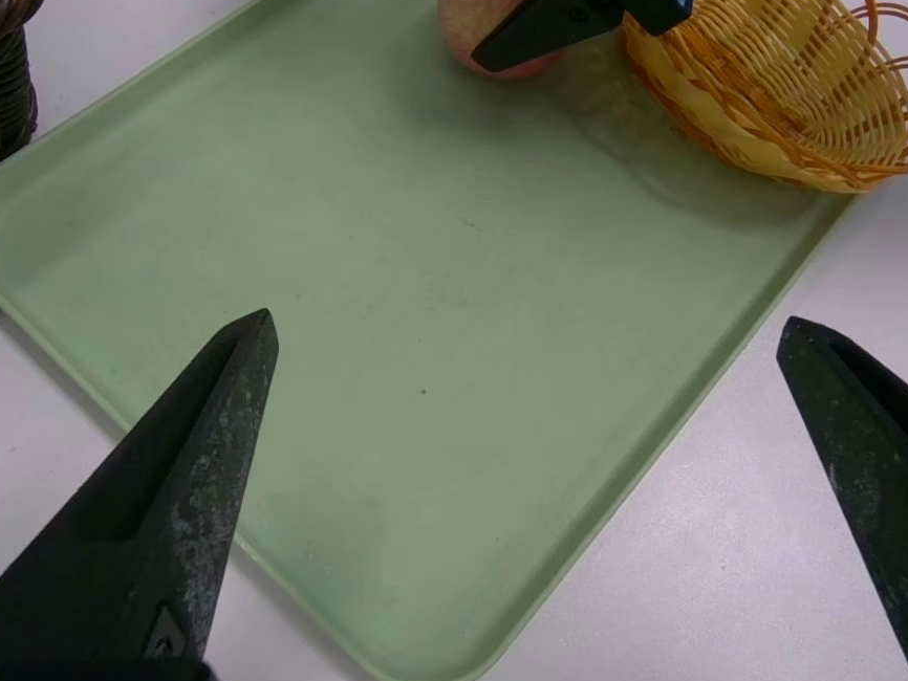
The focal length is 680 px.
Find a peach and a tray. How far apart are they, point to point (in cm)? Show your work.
Peach: pixel (477, 16), depth ≈ 28.3 cm
Tray: pixel (514, 265), depth ≈ 29.8 cm
Offset across the image ≈ 10.5 cm
Depth offset = 29.8 − 28.3 = 1.5 cm
Straight-line distance = √(offset across the image² + depth offset²) = √(10.5² + 1.5²) = 10.6 cm
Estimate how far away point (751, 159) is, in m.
0.31
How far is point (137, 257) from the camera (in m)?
0.27
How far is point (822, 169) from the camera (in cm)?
28.3
